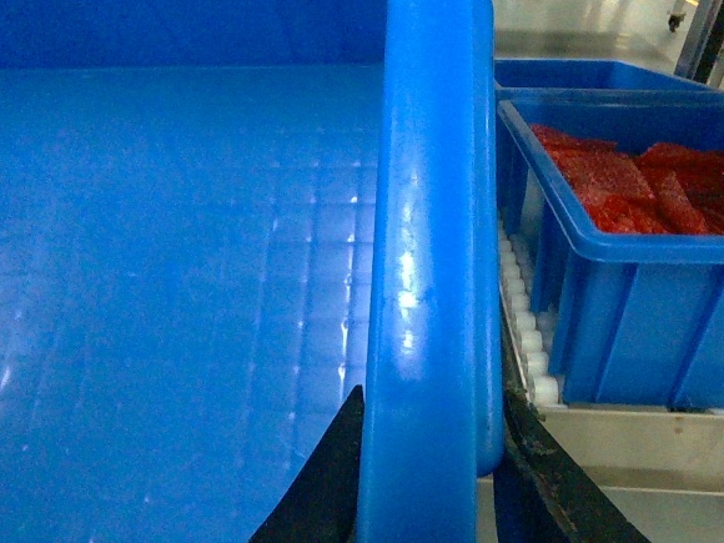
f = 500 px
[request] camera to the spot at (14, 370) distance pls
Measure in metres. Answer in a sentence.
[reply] The distance from the camera to the spot at (14, 370) is 0.244 m.
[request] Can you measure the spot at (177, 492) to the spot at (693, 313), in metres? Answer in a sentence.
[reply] The segment joining the spot at (177, 492) and the spot at (693, 313) has a length of 0.365 m.
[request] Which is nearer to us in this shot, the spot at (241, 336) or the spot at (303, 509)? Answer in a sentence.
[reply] Of the two, the spot at (241, 336) and the spot at (303, 509), the one nearest the camera is the spot at (303, 509).
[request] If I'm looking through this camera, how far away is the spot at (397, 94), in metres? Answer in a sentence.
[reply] The spot at (397, 94) appears at a camera distance of 0.088 m.
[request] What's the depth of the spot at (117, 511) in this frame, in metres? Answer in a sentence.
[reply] The image puts the spot at (117, 511) at a depth of 0.214 m.
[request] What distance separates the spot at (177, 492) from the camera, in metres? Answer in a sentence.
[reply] From the viewpoint of this photo, the spot at (177, 492) is 0.214 m away.
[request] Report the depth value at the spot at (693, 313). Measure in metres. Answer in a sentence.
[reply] In camera coordinates, the spot at (693, 313) has a depth of 0.365 m.
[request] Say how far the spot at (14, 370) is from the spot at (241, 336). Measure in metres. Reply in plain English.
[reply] Straight-line distance, the spot at (14, 370) to the spot at (241, 336): 0.111 m.
